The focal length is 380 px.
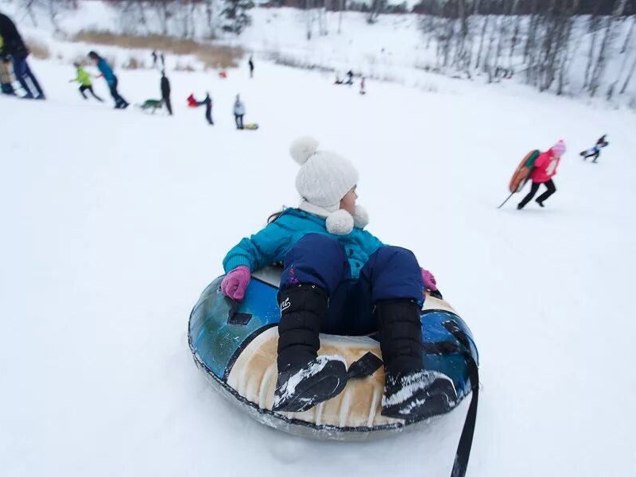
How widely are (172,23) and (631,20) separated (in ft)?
111

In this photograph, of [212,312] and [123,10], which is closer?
[212,312]

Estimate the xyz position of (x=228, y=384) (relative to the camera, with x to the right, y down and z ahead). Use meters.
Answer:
(-0.36, 0.59, 1.55)

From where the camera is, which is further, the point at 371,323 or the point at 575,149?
the point at 575,149

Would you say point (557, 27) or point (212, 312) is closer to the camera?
point (212, 312)

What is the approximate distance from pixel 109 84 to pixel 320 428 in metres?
8.91

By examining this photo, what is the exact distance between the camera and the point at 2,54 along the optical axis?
21.0 feet

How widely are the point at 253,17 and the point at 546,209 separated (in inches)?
1577

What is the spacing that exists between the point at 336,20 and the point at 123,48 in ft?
92.1

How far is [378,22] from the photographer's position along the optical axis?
132ft

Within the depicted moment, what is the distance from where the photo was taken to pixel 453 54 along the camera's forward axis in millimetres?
30894

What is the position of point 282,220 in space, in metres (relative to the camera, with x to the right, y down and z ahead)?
(-0.18, -0.09, 2.00)

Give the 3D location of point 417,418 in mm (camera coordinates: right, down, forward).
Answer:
(382, 688, 1452)

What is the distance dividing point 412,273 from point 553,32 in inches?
982

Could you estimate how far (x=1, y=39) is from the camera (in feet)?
20.6

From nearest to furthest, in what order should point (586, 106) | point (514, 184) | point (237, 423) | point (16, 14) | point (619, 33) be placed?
point (237, 423)
point (514, 184)
point (586, 106)
point (619, 33)
point (16, 14)

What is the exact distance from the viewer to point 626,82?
18.2 meters

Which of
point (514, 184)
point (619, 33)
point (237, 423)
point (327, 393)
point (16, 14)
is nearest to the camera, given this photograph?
point (327, 393)

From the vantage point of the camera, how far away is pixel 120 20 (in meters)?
32.3

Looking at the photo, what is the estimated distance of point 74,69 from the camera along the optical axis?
489 inches

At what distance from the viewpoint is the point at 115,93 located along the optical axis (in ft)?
27.3

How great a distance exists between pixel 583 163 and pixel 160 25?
118 feet

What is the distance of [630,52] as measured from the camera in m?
20.0
